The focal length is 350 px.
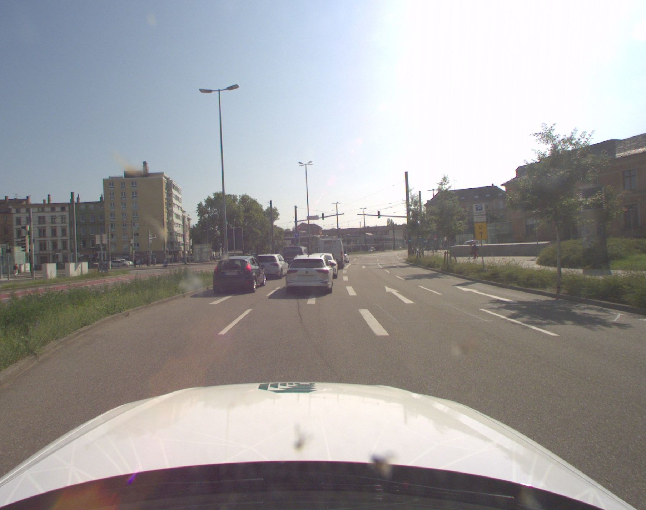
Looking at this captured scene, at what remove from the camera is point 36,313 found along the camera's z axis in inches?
235

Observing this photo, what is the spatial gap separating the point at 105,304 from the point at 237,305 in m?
3.45

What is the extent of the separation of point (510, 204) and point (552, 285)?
3153 millimetres

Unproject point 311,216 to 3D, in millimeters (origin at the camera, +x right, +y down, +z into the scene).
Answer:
(-1732, -4804, 43816)

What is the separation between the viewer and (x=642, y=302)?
889 cm

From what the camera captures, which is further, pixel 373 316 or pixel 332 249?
pixel 332 249

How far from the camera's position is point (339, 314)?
28.2 ft

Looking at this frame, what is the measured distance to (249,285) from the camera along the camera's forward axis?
43.0 ft

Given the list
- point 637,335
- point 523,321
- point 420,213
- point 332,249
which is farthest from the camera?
point 420,213

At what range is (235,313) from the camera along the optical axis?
28.8ft

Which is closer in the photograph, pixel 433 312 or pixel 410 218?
pixel 433 312

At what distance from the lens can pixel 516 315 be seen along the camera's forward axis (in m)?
8.55

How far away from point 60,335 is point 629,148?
5993cm

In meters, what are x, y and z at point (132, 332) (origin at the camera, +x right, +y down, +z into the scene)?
(-3.71, 1.49, 6.32)

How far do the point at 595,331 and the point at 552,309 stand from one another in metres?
2.62

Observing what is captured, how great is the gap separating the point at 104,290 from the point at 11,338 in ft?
20.3

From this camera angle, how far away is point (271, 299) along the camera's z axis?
11.5 m

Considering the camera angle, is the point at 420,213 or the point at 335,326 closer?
the point at 335,326

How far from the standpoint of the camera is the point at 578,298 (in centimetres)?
1061

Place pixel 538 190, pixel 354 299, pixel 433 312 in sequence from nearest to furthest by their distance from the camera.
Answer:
pixel 433 312
pixel 354 299
pixel 538 190

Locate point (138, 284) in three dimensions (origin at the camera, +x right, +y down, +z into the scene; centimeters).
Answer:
(-626, 99, 1102)

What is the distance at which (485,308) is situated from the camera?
945 centimetres

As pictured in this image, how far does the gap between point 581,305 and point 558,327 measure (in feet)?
11.2
